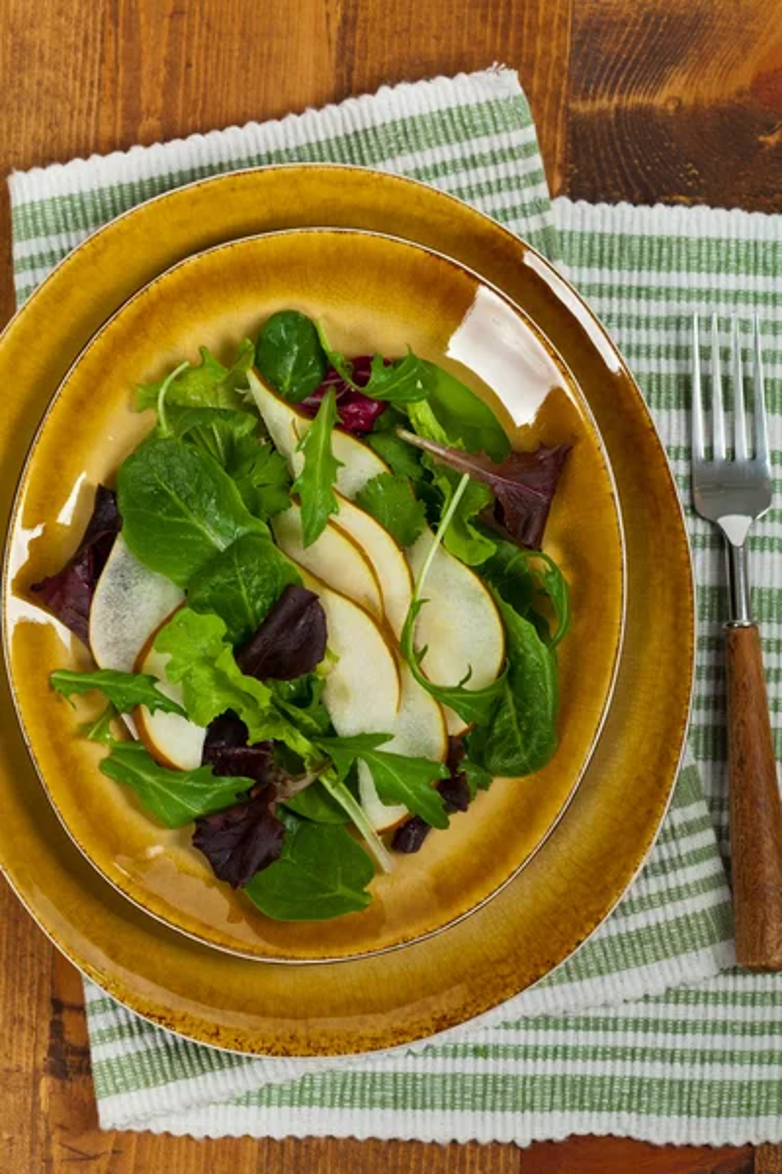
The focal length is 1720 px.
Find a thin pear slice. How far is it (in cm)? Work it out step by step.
Location: (456, 625)
Opposite edges: (427, 527), (464, 730)
Span in pixels = sqrt((464 - 427)^2 + (730 - 527)^2) = 206 px
Physical span ≈ 6.3 cm
Distance from the camera = focal length * physical span / span in pixels = 1720 * 6.3 / 206 = 52.6 cm
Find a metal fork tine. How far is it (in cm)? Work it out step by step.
Location: (759, 402)
Opposite edges: (755, 316), (763, 462)
Span in pixels = sqrt((763 - 755)^2 + (462 - 316)^2) = 146 px
Physical span ≈ 4.9 cm
Distance from the camera = focal length * physical span / span in pixels = 1720 * 4.9 / 146 = 57.7 cm
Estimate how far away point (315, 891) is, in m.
0.525
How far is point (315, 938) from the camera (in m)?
0.535
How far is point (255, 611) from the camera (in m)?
0.511
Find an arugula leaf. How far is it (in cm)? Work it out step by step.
Location: (458, 691)
Opposite edges: (462, 478), (464, 721)
Span in pixels = sqrt((464 - 462)^2 + (721 - 478)^2) = 243 px
Physical span ≈ 7.2 cm
Distance from the camera = focal length * physical span / span in pixels = 1720 * 7.2 / 243 = 51.0 cm
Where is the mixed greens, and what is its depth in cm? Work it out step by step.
Location: (315, 615)
Opposite edges: (298, 914), (321, 327)
Span in pixels = sqrt((321 - 298)^2 + (914 - 327)^2) = 587 px
Physical span ≈ 17.8 cm
Distance from the camera = focal length * physical span / span in pixels = 1720 * 17.8 / 587 = 52.2 cm
